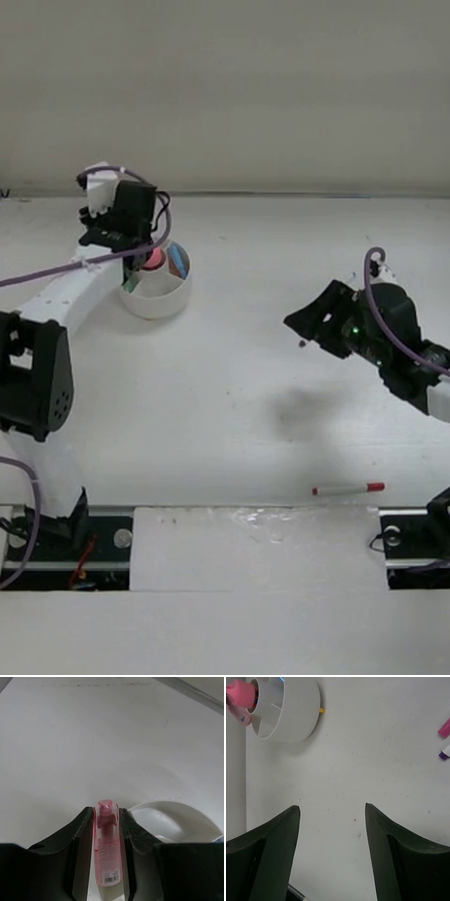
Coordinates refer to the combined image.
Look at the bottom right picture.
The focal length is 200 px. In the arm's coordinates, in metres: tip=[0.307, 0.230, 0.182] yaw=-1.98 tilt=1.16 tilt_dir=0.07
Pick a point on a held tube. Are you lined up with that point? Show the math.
Held tube: pixel (242, 715)
Spot straight below the gripper: (422, 802)
Error right in the picture ≈ -0.277 m
Error up in the picture ≈ 0.166 m
Picture right, in the arm's axes = (cos(yaw), sin(yaw)) = (cos(-1.98), sin(-1.98)) = (-0.398, -0.917)
Picture up, in the arm's axes = (-sin(yaw), cos(yaw)) = (0.917, -0.398)
Move = error right × picture right + error up × picture up = -0.277 × (-0.398, -0.917) + 0.166 × (0.917, -0.398) = (0.262, 0.188) m
Goal = tip + move = (0.307, 0.230) + (0.262, 0.188) = (0.569, 0.418) m
Distance to move = √(0.262² + 0.188²) = 0.322 m
Lined up (within 0.02 m)? 0.322 ≥ 0.02, so no
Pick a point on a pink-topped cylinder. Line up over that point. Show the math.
Pink-topped cylinder: pixel (240, 690)
Spot straight below the gripper: (422, 802)
Error right in the picture ≈ -0.225 m
Error up in the picture ≈ 0.188 m
Picture right, in the arm's axes = (cos(yaw), sin(yaw)) = (cos(-1.98), sin(-1.98)) = (-0.398, -0.917)
Picture up, in the arm's axes = (-sin(yaw), cos(yaw)) = (0.917, -0.398)
Move = error right × picture right + error up × picture up = -0.225 × (-0.398, -0.917) + 0.188 × (0.917, -0.398) = (0.262, 0.132) m
Goal = tip + move = (0.307, 0.230) + (0.262, 0.132) = (0.569, 0.362) m
Distance to move = √(0.262² + 0.132²) = 0.293 m
Lined up to begin with (within 0.02 m)? 0.293 ≥ 0.02, so no
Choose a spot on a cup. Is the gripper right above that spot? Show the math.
Cup: pixel (296, 712)
Spot straight below the gripper: (422, 802)
Error right in the picture ≈ -0.182 m
Error up in the picture ≈ 0.159 m
Picture right, in the arm's axes = (cos(yaw), sin(yaw)) = (cos(-1.98), sin(-1.98)) = (-0.398, -0.917)
Picture up, in the arm's axes = (-sin(yaw), cos(yaw)) = (0.917, -0.398)
Move = error right × picture right + error up × picture up = -0.182 × (-0.398, -0.917) + 0.159 × (0.917, -0.398) = (0.218, 0.104) m
Goal = tip + move = (0.307, 0.230) + (0.218, 0.104) = (0.525, 0.334) m
Distance to move = √(0.218² + 0.104²) = 0.242 m
Lined up (within 0.02 m)? 0.242 ≥ 0.02, so no
